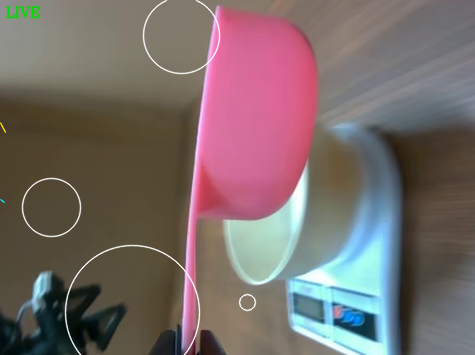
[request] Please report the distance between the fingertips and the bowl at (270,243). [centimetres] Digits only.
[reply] 33.9
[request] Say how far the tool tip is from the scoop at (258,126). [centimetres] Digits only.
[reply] 6.2
